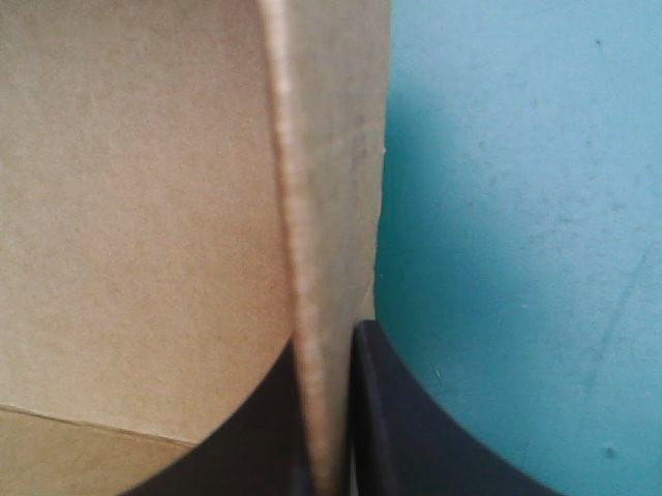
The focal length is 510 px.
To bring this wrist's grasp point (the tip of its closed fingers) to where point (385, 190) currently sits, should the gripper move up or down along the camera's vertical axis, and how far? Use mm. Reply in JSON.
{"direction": "up", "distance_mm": 48}

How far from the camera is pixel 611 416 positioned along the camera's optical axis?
0.713 ft

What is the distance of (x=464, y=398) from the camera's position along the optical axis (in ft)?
0.770

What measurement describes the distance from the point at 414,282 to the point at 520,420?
0.075 meters

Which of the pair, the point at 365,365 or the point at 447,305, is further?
the point at 447,305

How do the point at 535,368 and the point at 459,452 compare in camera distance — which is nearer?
the point at 459,452

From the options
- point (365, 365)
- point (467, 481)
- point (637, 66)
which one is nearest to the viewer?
point (467, 481)

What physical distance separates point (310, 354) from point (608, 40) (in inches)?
7.86

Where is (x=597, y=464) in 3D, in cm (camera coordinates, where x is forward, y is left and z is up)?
(21.9, -11.3, -10.2)

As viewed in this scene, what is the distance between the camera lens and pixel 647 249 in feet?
0.700

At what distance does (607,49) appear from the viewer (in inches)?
8.58

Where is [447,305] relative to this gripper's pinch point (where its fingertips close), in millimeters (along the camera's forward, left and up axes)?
(115, -53, -6)

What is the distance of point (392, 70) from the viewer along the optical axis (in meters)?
0.244

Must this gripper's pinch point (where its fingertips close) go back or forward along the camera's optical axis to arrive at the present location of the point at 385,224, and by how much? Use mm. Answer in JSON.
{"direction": "forward", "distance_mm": 123}

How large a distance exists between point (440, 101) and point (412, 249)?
7.0 cm

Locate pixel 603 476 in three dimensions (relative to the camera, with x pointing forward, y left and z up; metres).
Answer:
(0.218, -0.116, -0.107)

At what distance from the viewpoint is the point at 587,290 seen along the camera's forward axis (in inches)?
8.67

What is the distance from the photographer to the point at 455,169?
23.6 centimetres

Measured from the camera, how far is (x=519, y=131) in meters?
0.228

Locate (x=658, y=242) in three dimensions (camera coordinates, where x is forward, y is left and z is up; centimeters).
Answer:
(21.2, -13.5, -0.7)

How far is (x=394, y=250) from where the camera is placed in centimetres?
24.4

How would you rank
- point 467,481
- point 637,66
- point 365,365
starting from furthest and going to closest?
1. point 637,66
2. point 365,365
3. point 467,481

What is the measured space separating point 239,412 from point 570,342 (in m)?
0.185

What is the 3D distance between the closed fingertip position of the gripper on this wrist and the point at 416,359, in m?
0.129

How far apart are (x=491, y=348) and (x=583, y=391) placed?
40 millimetres

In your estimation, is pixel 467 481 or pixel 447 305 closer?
pixel 467 481
